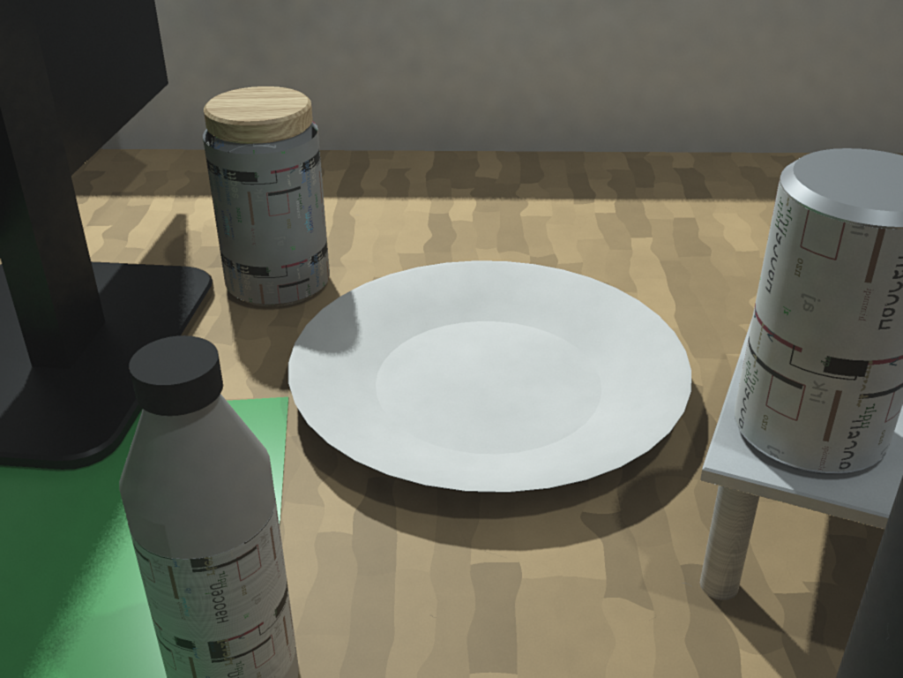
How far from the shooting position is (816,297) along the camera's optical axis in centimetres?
36.8

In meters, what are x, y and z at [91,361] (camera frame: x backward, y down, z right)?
(-0.613, 0.014, -0.227)

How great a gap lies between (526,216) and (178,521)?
52.1cm

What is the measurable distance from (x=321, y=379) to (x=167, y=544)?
248 millimetres

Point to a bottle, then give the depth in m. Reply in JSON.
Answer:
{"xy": [205, 522], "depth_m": 0.341}

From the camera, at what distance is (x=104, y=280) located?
700 millimetres

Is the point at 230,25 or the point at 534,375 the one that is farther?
the point at 230,25

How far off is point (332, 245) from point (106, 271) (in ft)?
0.556

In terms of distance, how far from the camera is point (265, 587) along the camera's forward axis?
376 mm

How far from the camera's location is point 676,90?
2.920ft

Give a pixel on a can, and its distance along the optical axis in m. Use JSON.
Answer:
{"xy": [829, 316], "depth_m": 0.368}

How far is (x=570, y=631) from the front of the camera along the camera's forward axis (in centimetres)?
44.8

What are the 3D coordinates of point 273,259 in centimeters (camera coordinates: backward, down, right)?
(-66.2, -5.4, -12.1)

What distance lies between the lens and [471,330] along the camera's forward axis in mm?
655

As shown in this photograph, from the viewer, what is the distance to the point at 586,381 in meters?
0.606

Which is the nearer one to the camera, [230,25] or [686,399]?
[686,399]

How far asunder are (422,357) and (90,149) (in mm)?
276

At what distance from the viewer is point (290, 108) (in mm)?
633

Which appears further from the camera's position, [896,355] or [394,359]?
[394,359]
